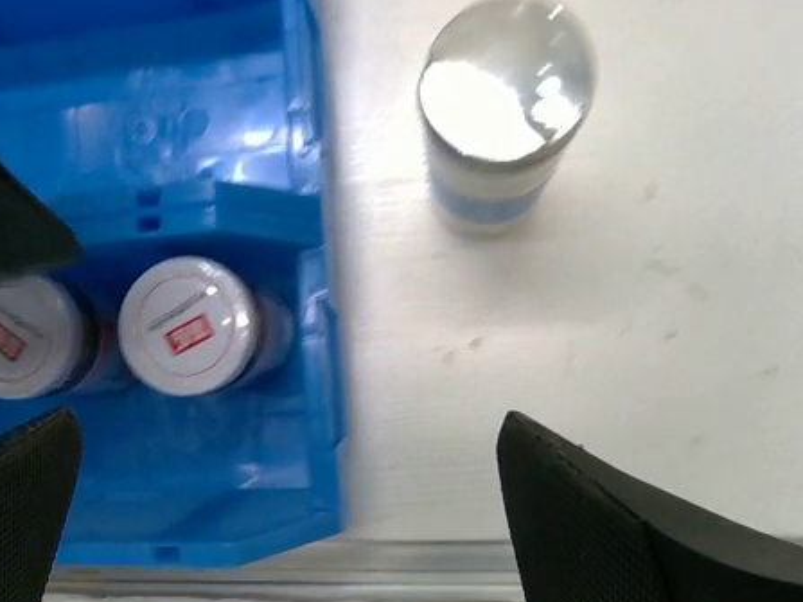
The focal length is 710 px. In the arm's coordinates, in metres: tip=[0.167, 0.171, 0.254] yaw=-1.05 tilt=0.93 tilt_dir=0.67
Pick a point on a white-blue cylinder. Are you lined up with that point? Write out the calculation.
White-blue cylinder: at (503, 115)
Where the gripper would land, going straight down: (392, 391)
Gap right in the image ≈ 0.051 m
Gap up in the image ≈ 0.099 m
Image right, in the arm's axes = (cos(yaw), sin(yaw)) = (cos(-1.05), sin(-1.05)) = (0.498, -0.867)
Image up, in the arm's axes = (-sin(yaw), cos(yaw)) = (0.867, 0.498)
Move = gap right × image right + gap up × image up = 0.051 × (0.498, -0.867) + 0.099 × (0.867, 0.498) = (0.111, 0.005) m
Target = tip + move = (0.167, 0.171) + (0.111, 0.005) = (0.278, 0.176) m
Length of the move = √(0.111² + 0.005²) = 0.111 m
Lined up (within 0.02 m)? 0.111 ≥ 0.02, so no
